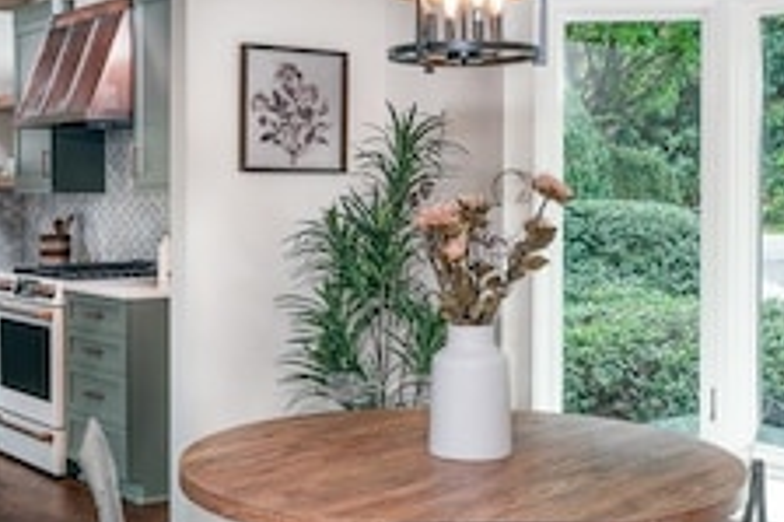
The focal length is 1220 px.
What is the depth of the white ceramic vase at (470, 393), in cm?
253.3
